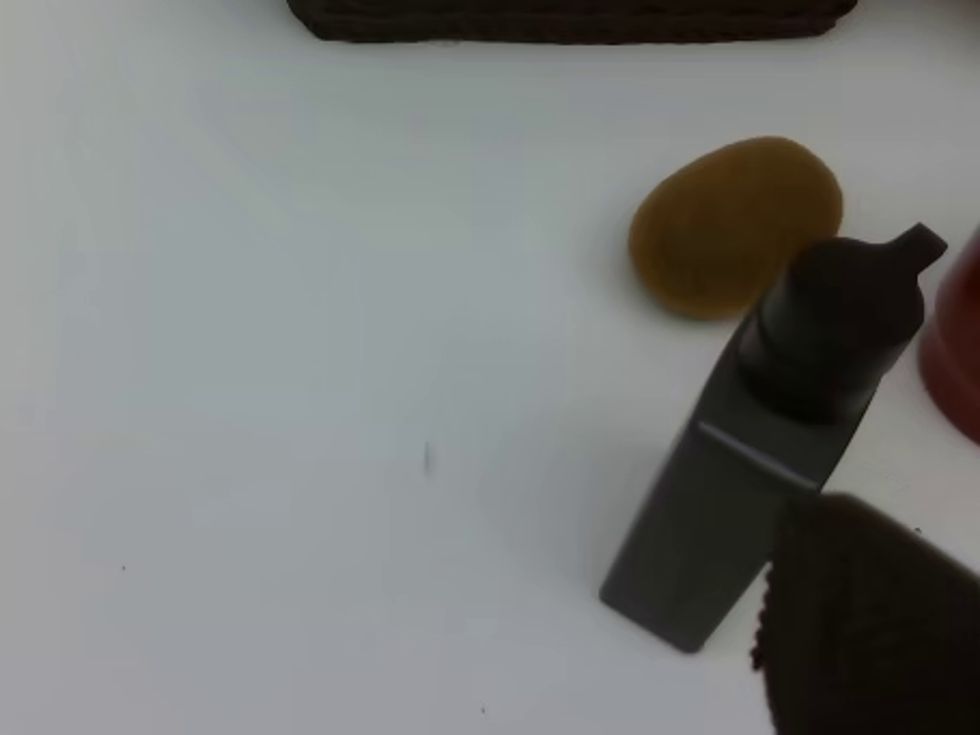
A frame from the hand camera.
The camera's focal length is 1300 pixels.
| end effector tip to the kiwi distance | 391mm |
